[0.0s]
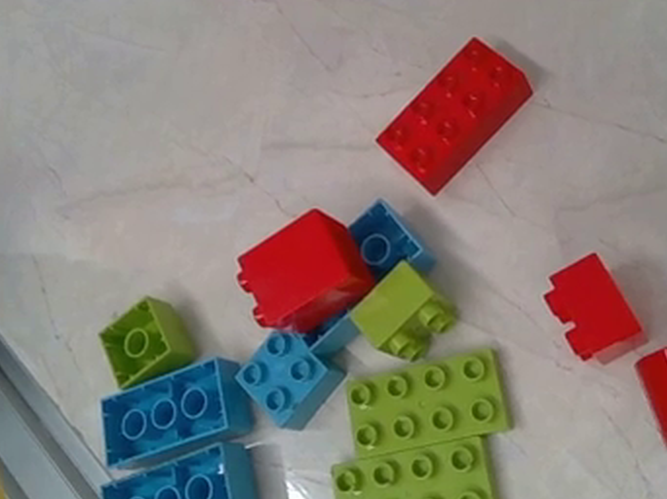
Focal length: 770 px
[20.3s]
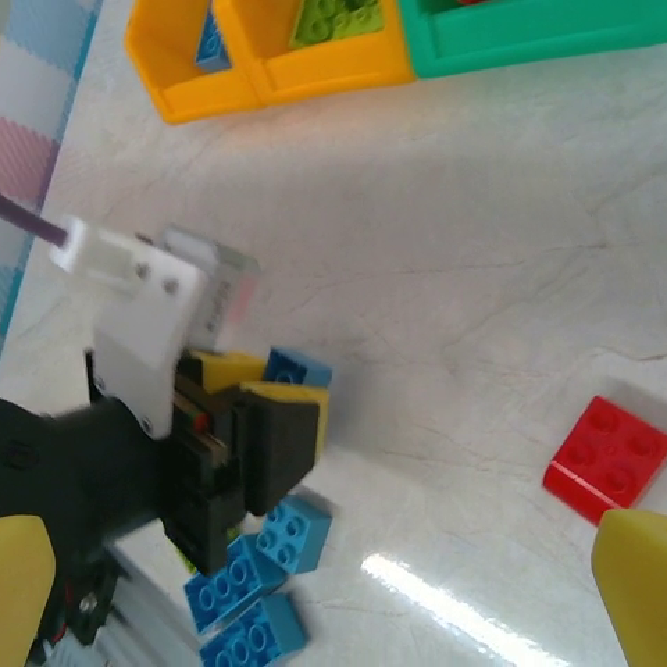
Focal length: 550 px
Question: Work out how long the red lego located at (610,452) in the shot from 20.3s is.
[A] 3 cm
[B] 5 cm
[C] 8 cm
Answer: B

